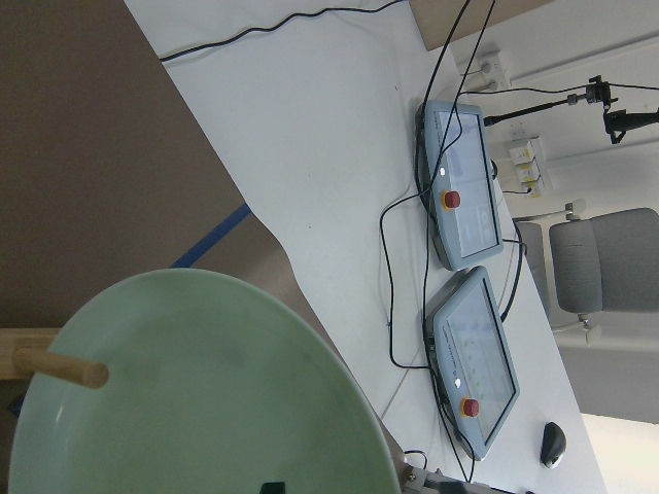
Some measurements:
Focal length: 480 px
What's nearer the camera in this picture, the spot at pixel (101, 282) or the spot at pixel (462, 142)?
The spot at pixel (101, 282)
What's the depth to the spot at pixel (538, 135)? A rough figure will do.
224 cm
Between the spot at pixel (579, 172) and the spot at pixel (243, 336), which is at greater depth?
The spot at pixel (579, 172)
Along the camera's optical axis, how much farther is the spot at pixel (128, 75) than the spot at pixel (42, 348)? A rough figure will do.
13 cm
